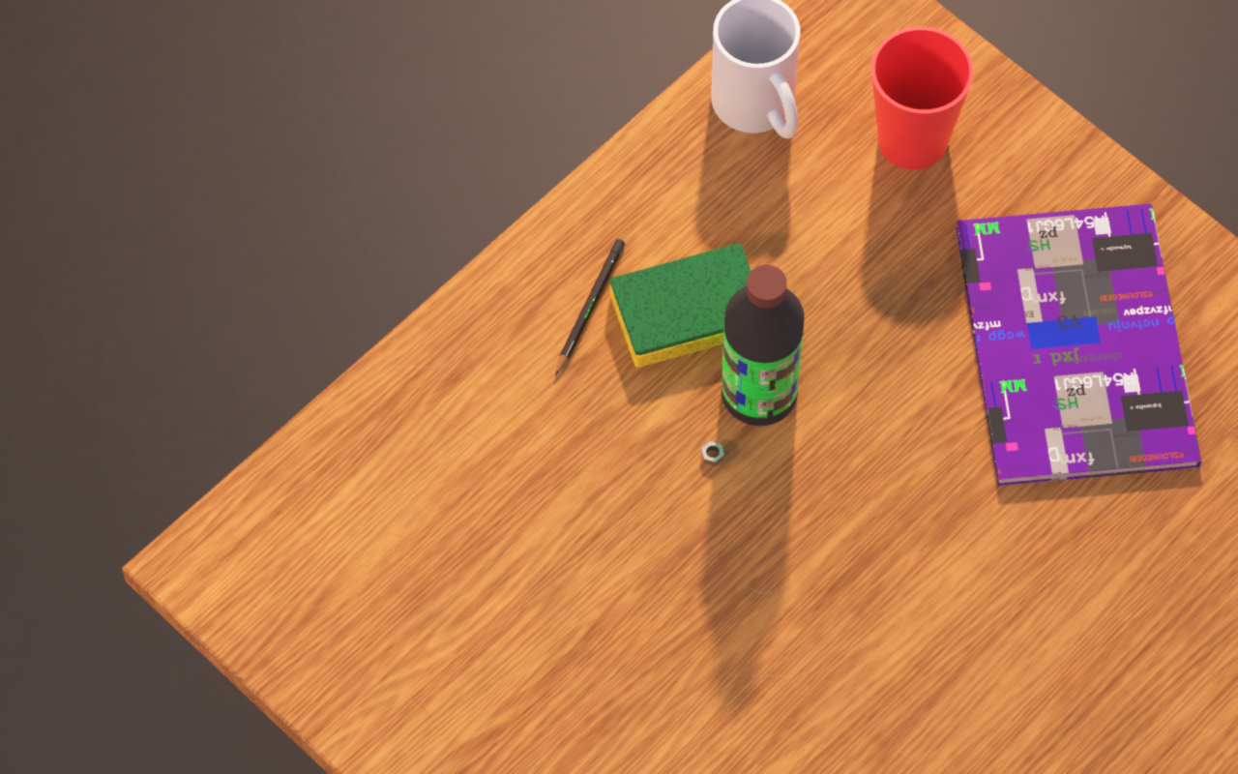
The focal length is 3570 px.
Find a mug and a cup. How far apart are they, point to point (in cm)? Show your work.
Mug: pixel (755, 67), depth ≈ 285.3 cm
Cup: pixel (919, 94), depth ≈ 292.8 cm
Gap in the image plane ≈ 13.8 cm
Depth gap = 292.8 − 285.3 = 7.5 cm
Distance = √(gap in the image plane² + depth gap²) = √(13.8² + 7.5²) = 15.7 cm
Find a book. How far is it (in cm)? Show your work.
Pixel: (1076, 344)
Opposite edges: (977, 360), (1175, 328)
Span in the image = √((1175 − 977)² + (360 − 328)²) = 201 px
True span ≈ 16.2 cm
Distance from the camera = focal length × true span / span in the image = 3570 × 16.2 / 201 = 287.7 cm
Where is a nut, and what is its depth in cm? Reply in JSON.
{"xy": [713, 460], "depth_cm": 279.5}
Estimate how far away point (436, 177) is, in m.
3.658
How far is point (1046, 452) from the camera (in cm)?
279.3
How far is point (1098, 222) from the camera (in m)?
2.888
